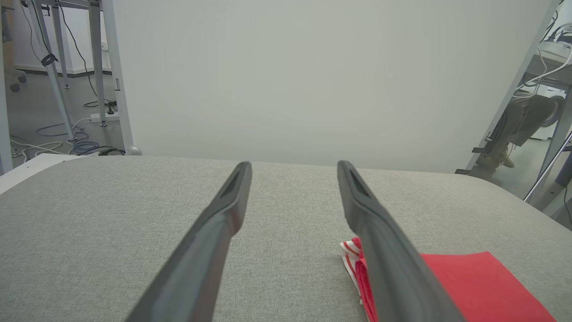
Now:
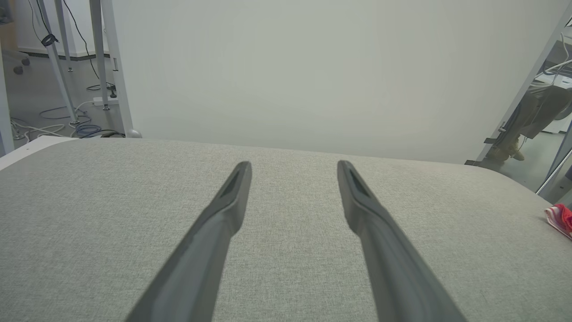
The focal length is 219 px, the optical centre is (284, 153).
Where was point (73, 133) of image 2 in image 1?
[71, 150]
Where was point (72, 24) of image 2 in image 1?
[70, 42]
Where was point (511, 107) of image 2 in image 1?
[495, 117]
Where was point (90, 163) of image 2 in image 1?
[97, 180]
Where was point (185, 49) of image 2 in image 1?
[185, 70]
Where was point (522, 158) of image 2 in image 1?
[512, 165]
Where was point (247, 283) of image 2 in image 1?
[251, 290]
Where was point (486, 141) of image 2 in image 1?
[474, 150]
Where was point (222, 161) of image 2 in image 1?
[223, 176]
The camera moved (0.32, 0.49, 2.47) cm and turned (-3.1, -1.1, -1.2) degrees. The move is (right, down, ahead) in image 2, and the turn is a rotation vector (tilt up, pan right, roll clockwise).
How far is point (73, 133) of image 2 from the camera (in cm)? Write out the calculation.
In image 1: (71, 150)
Lens distortion: too large to triangulate
Estimated depth ≈ 106.1 cm
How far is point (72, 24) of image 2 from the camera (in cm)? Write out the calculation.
In image 1: (70, 42)
Lens distortion: too large to triangulate
Estimated depth ≈ 201.4 cm
